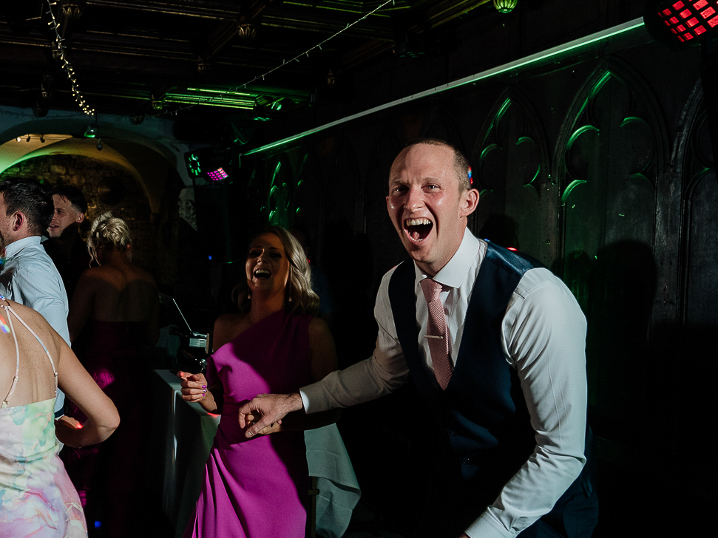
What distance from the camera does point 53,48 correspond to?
5.22 meters

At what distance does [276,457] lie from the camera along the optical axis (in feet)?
7.34

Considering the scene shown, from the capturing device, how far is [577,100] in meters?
3.71

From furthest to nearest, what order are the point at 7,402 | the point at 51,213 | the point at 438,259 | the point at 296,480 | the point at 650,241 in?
the point at 650,241
the point at 51,213
the point at 296,480
the point at 438,259
the point at 7,402

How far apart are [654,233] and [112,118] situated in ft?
21.8

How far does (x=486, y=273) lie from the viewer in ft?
5.92

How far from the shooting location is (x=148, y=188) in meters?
10.9

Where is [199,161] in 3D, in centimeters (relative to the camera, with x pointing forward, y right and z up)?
(810, -201, 135)

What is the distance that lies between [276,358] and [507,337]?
959 millimetres

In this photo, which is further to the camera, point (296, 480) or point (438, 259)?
point (296, 480)

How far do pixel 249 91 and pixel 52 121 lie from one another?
109 inches

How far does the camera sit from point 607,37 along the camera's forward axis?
11.6ft

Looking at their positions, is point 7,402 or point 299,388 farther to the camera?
point 299,388

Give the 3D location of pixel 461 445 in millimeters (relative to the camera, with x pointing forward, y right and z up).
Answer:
(1842, 255, -462)

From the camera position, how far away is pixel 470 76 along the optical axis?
448 centimetres

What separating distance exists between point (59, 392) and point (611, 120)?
291 centimetres

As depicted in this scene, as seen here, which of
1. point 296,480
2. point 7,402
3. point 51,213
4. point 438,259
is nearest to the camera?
point 7,402

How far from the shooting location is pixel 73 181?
10.7 m

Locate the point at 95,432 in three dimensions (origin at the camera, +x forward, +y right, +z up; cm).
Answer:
(179, -75, -47)

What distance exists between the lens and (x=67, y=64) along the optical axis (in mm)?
5236

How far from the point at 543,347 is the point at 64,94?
264 inches

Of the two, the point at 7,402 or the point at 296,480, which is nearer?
the point at 7,402

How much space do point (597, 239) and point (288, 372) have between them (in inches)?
76.6
